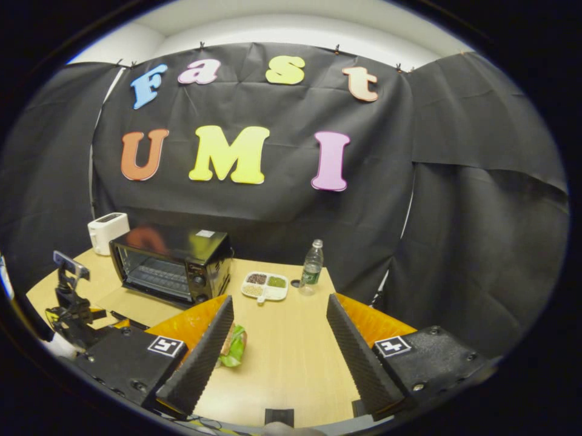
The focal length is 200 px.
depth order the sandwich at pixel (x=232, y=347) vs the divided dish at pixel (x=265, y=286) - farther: divided dish
